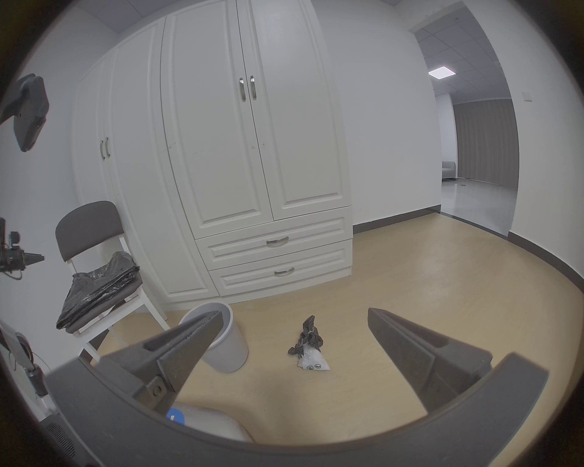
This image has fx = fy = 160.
<question>Who's farther from the camera here, the spot at (x=347, y=225) or the spot at (x=368, y=199)?</question>
<answer>The spot at (x=368, y=199) is the more distant one.</answer>
<question>Camera distance of the spot at (x=421, y=131)?</question>
<answer>46.4 inches.</answer>
<question>Say whether the spot at (x=339, y=124) is located less than 20 inches from the camera that shot this.</question>
<answer>No</answer>
<question>How far is the spot at (x=339, y=124) away from the spot at (x=368, y=199)?</question>
<answer>Just about 35.4 inches.</answer>
<question>What is the depth separation between the spot at (x=335, y=355) and the spot at (x=194, y=249), the farther of the two?</question>
<answer>Around 7.9 inches, I think.</answer>
<question>Say the depth of the spot at (x=295, y=304).</question>
<answer>Looks like 31.9 inches.</answer>
<question>How far is the spot at (x=295, y=304) located from the spot at (x=194, y=249)?</question>
<answer>My estimate is 23.5 inches.</answer>
